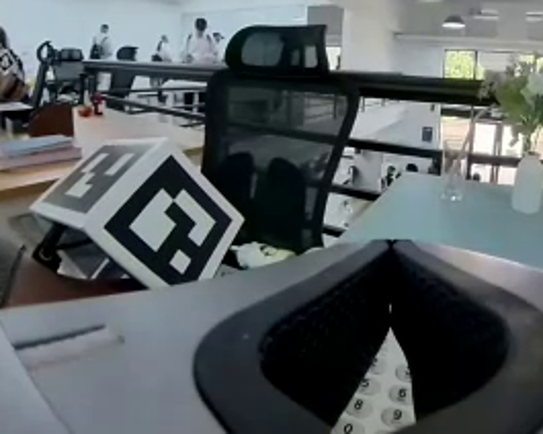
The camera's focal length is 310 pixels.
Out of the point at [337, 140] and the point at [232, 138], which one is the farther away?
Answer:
the point at [232, 138]
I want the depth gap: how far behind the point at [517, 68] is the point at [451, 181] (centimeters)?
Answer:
18.5 centimeters
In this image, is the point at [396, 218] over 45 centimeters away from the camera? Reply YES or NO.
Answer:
YES
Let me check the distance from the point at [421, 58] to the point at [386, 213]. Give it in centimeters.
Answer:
662.2 centimeters
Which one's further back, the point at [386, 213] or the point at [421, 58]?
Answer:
the point at [421, 58]
